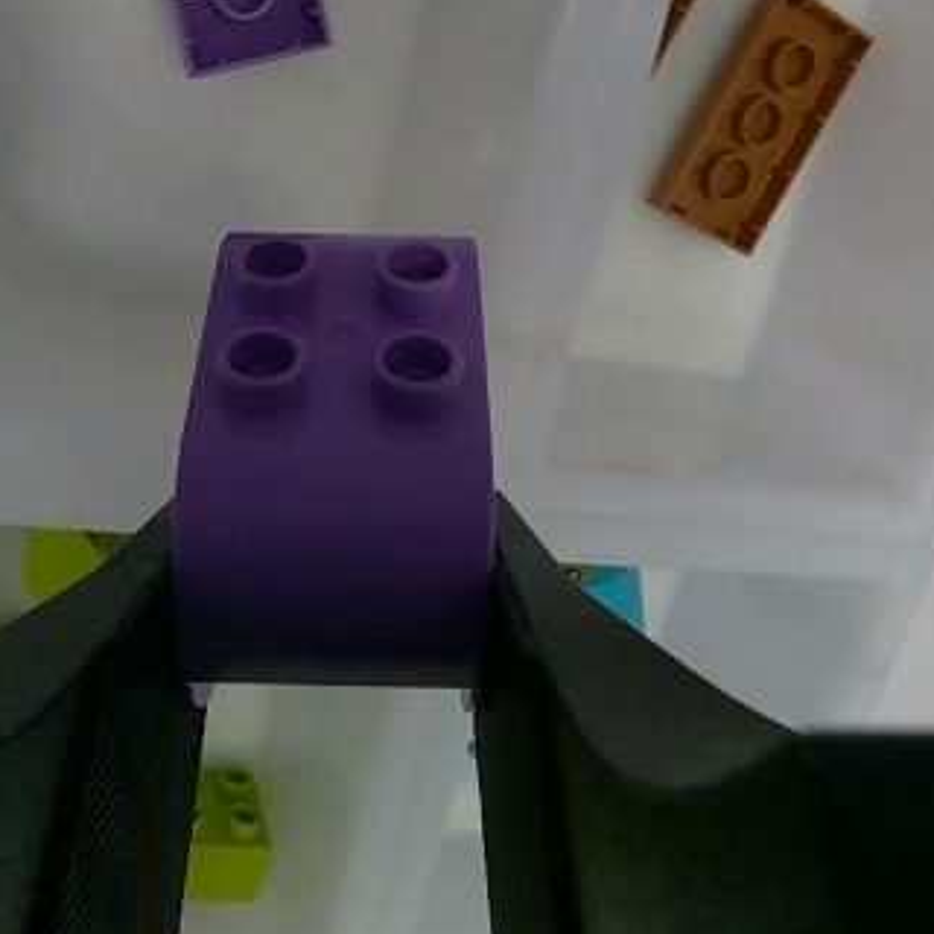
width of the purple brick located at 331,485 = 3.3 cm
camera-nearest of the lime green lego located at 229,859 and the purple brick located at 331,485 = the purple brick
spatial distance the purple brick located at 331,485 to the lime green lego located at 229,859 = 22.7 cm
